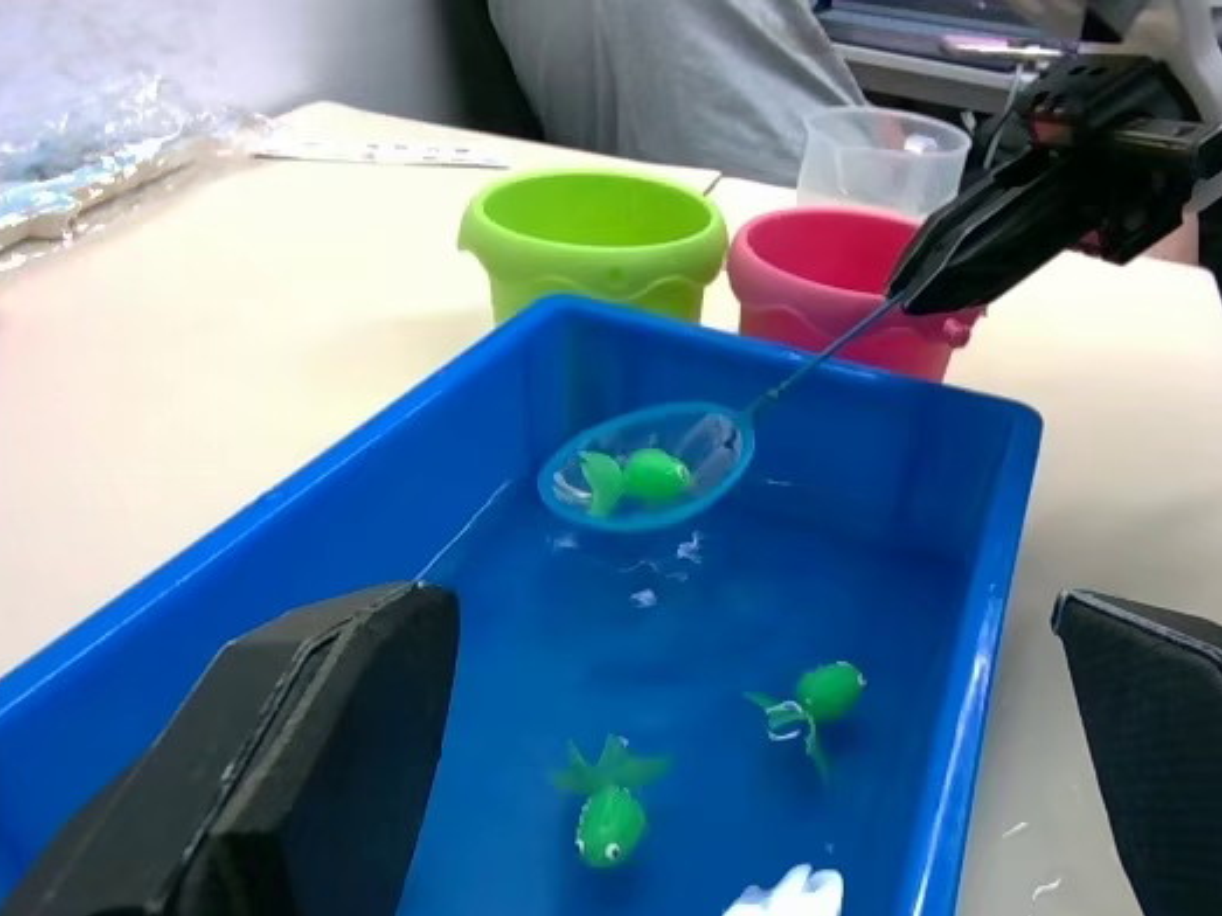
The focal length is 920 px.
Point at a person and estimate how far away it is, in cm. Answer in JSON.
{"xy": [674, 71], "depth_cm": 84.1}
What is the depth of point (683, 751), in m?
0.25
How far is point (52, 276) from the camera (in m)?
0.50
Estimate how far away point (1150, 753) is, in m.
0.08
